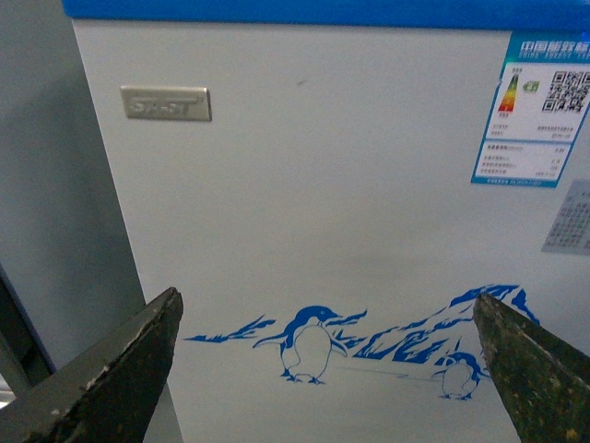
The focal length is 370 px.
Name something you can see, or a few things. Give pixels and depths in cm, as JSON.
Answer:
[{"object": "fridge", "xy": [324, 203], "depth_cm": 31.2}, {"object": "brushed metal-looking nameplate", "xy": [166, 102], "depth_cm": 28.3}]

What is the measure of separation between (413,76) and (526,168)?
0.115 meters

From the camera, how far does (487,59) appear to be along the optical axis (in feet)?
0.802

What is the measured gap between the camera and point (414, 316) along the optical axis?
0.364 m

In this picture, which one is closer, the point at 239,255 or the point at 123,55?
the point at 123,55

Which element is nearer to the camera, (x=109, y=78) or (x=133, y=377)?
(x=133, y=377)

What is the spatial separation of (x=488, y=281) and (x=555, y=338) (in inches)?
11.24

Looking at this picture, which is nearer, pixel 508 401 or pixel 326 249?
pixel 508 401

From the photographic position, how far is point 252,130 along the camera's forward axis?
0.939ft

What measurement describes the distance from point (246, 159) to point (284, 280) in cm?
12.5

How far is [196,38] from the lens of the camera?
0.841ft

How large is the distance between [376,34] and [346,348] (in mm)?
302

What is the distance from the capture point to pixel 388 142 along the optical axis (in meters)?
0.280

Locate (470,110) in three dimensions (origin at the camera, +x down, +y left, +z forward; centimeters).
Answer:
(-8.3, -12.6, 26.2)

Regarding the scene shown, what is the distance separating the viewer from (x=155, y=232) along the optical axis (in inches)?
13.81

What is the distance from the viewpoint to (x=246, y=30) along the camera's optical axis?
251 mm

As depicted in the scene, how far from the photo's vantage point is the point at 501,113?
261mm

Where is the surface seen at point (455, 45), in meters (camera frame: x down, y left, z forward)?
(-0.120, -0.107, 0.242)
